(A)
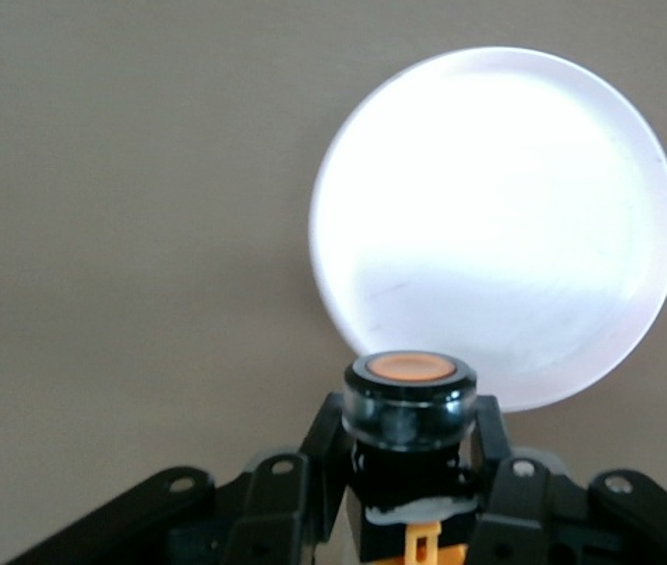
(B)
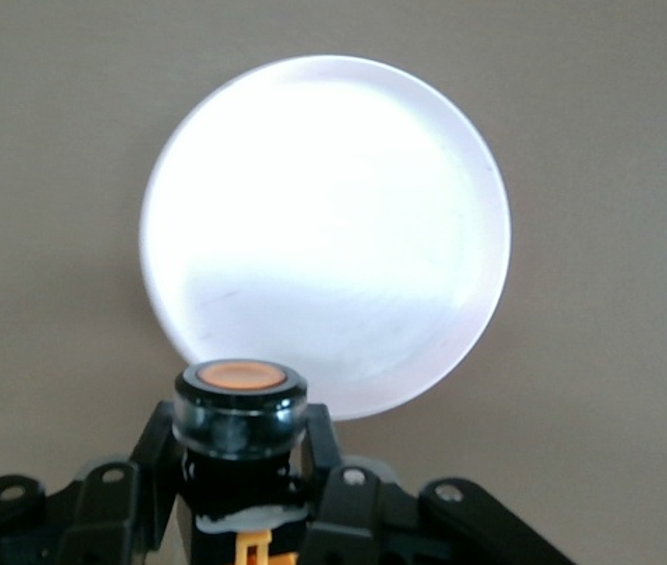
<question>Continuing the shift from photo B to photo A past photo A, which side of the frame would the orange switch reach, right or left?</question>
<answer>right</answer>
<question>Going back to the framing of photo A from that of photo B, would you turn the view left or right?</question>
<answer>left</answer>
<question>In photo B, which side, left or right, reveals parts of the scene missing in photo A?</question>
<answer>right</answer>
